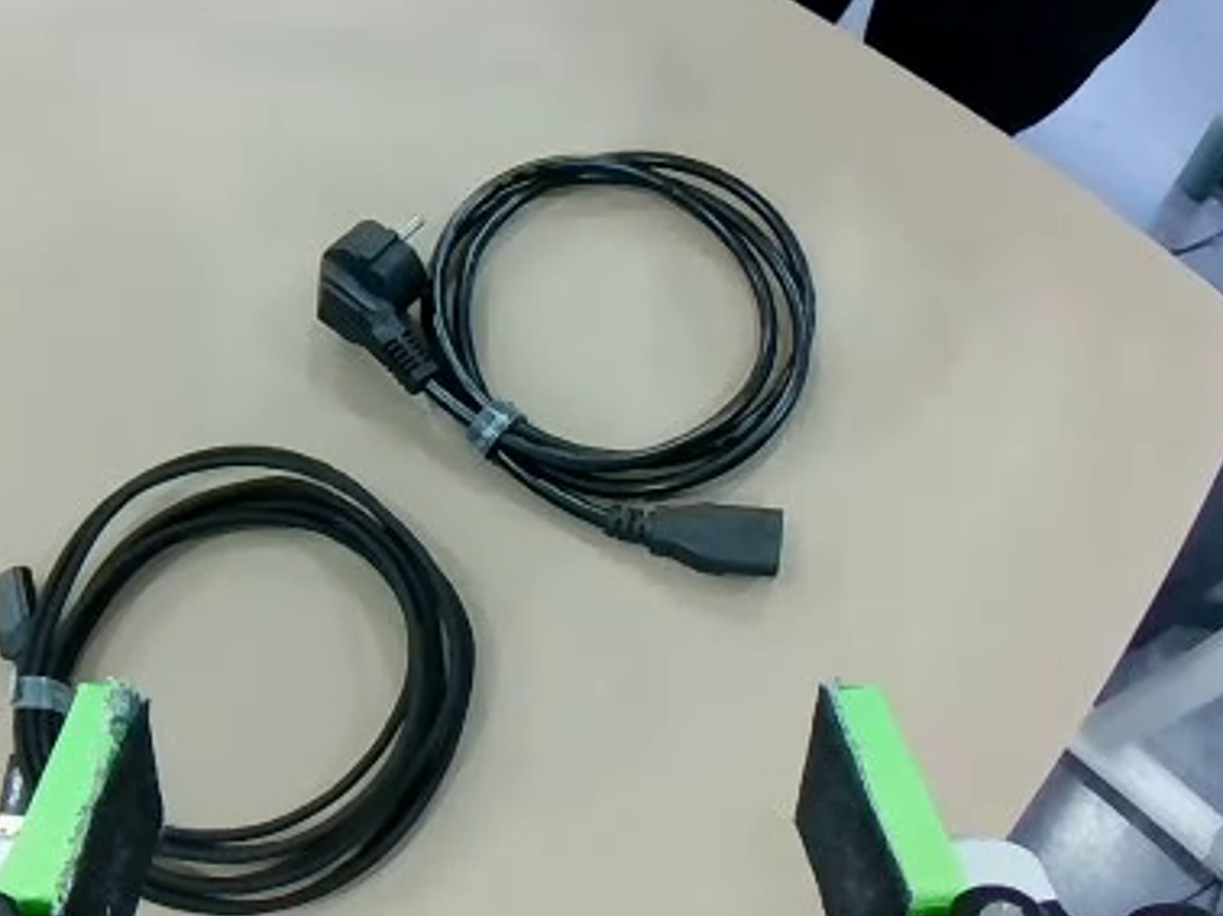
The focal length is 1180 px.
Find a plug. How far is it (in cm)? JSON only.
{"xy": [376, 279], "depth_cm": 42.1}
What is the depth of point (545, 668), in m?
0.384
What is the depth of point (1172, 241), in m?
1.462
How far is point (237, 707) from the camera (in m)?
0.382
